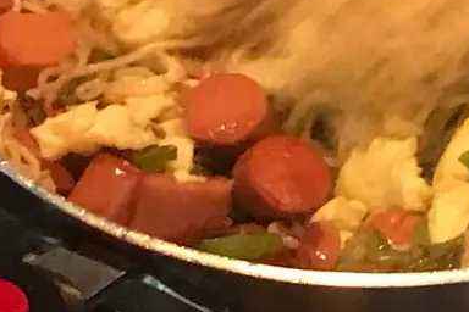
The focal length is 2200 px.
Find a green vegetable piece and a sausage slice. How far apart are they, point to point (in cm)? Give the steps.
Green vegetable piece: pixel (398, 258), depth ≈ 58.6 cm
Sausage slice: pixel (182, 207), depth ≈ 59.3 cm
Gap in the image plane ≈ 6.0 cm
Depth gap = 59.3 - 58.6 = 0.7 cm
Distance = √(gap in the image plane² + depth gap²) = √(6.0² + 0.7²) = 6.0 cm
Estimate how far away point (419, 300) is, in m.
0.518
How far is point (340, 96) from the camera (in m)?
0.634
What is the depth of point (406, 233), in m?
0.599
